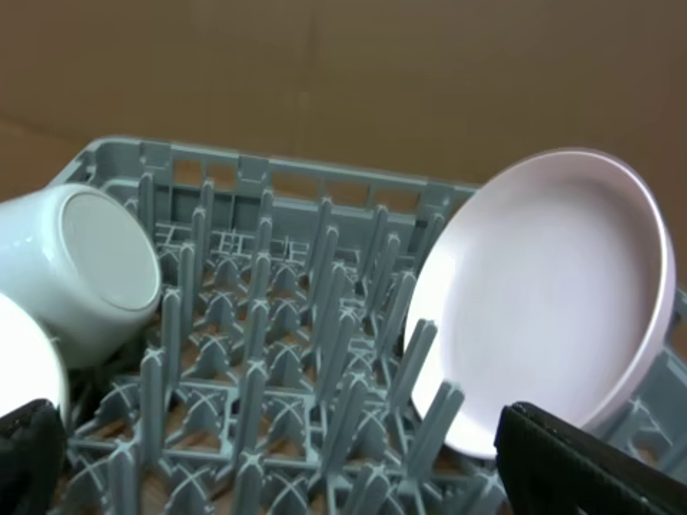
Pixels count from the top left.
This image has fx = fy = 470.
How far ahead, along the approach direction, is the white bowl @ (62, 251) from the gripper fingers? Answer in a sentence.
The forward distance from the fingertips along the tool axis to the white bowl @ (62, 251) is 5.9 inches.

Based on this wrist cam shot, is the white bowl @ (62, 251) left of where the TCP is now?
Yes.

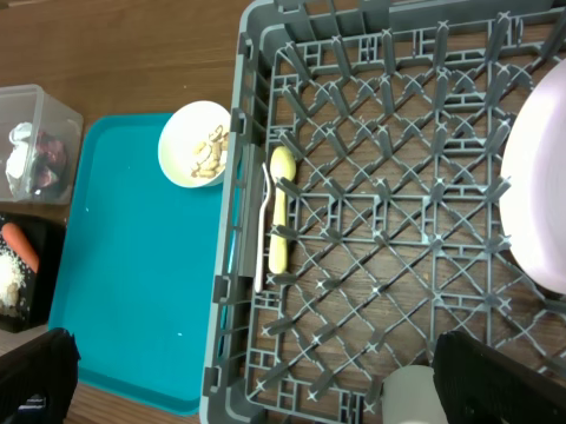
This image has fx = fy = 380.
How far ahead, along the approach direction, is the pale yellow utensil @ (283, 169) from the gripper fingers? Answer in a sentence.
The forward distance from the fingertips along the tool axis to the pale yellow utensil @ (283, 169) is 14.7 inches.

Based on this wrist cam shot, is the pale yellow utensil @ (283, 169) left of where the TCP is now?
No.

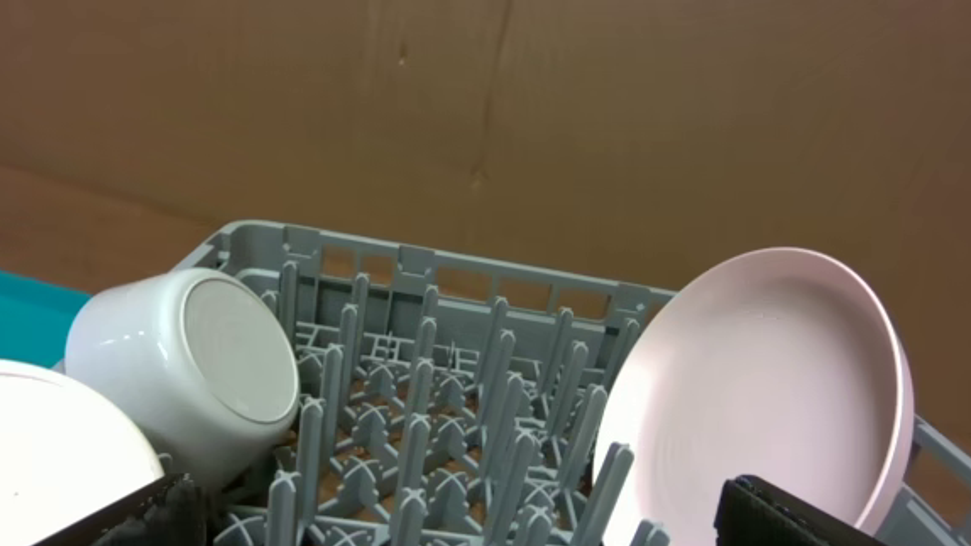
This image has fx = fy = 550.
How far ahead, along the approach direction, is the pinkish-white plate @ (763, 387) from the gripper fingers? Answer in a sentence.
The forward distance from the fingertips along the tool axis to the pinkish-white plate @ (763, 387) is 6.7 inches.

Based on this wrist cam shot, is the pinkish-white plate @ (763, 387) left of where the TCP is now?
No.

